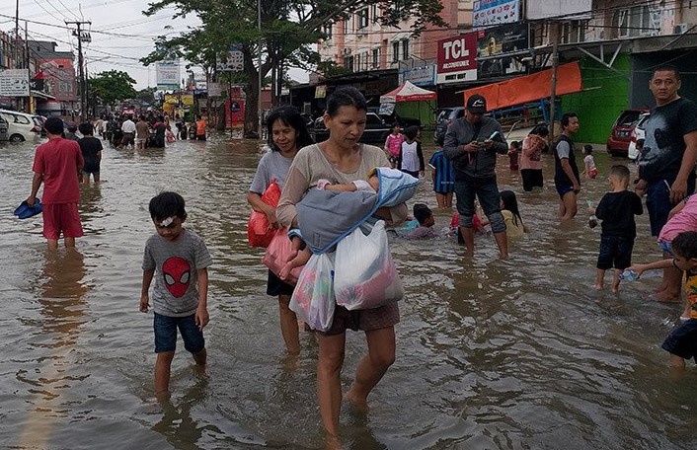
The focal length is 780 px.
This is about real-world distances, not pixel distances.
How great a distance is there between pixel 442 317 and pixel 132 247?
15.8 ft

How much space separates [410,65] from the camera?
142 ft

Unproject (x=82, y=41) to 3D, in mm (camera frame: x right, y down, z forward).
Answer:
(-22015, -15153, 64750)

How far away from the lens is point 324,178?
3844 mm

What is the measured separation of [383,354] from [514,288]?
3625 millimetres

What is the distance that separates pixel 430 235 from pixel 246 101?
115 ft

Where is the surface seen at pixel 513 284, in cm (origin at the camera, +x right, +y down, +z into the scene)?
(155, 56, 736)

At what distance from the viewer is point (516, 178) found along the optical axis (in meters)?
19.1

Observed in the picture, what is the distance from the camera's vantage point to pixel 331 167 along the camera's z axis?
12.7ft

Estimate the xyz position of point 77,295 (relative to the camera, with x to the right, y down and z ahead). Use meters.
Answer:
(-2.47, 0.64, 7.14)

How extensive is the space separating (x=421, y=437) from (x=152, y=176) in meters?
16.5

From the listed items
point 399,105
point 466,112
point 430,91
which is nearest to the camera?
point 466,112

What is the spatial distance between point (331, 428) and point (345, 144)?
4.52 feet

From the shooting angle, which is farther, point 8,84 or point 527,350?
point 8,84

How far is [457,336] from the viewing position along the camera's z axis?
19.0 feet

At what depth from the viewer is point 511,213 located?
10.1 metres

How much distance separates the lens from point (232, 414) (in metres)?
4.34

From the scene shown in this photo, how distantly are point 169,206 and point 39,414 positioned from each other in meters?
1.35

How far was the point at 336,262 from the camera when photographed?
357cm

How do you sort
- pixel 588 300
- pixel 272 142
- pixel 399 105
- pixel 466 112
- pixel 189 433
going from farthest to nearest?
pixel 399 105 → pixel 466 112 → pixel 588 300 → pixel 272 142 → pixel 189 433

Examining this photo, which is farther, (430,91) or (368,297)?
(430,91)

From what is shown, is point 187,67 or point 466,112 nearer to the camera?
point 466,112

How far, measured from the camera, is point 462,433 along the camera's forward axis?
4047 millimetres
